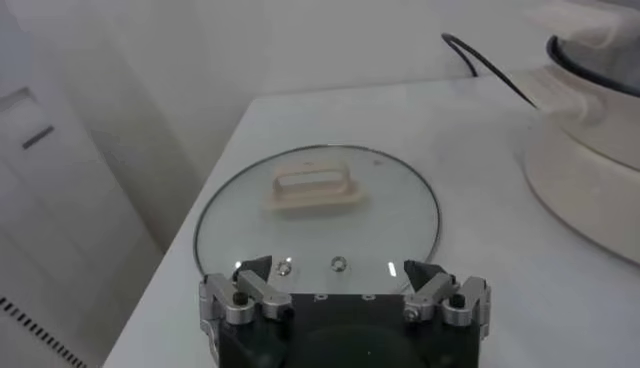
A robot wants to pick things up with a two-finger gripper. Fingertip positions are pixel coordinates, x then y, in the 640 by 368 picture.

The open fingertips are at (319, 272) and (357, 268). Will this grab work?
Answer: Yes

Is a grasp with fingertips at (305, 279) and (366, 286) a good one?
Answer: No

